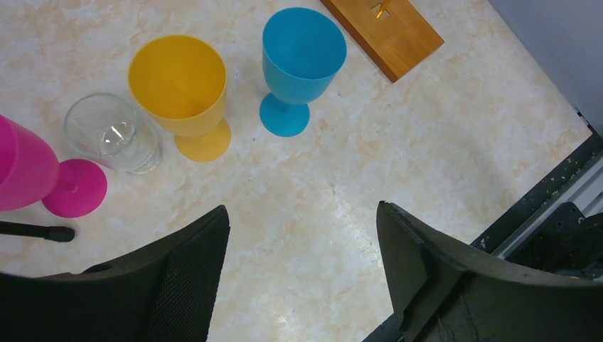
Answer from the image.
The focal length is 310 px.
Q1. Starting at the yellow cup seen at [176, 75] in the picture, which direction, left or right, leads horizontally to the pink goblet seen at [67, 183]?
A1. left

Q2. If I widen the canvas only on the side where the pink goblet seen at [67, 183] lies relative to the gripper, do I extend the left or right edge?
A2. left

